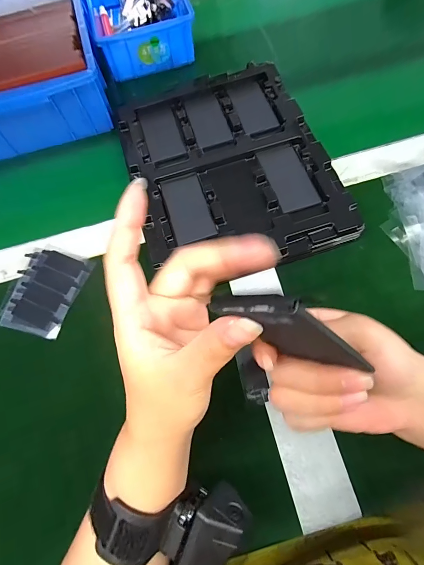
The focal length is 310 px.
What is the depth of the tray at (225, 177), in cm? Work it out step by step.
Edges: (148, 253), (350, 194)
Physical size ~ 24.5 cm
Apparent size = sqrt((350 - 148)**2 + (253 - 194)**2) = 210 px
Depth = focal length * physical size / apparent size = 310 * 24.5 / 210 = 36.2 cm
